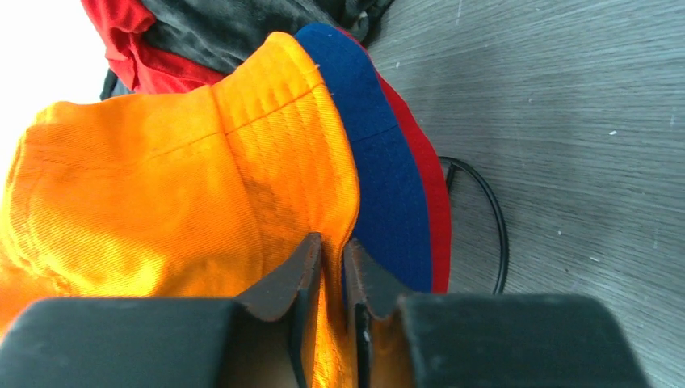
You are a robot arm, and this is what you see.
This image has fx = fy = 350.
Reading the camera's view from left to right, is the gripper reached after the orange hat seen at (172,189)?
yes
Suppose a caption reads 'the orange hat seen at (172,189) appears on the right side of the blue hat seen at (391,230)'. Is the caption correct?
no
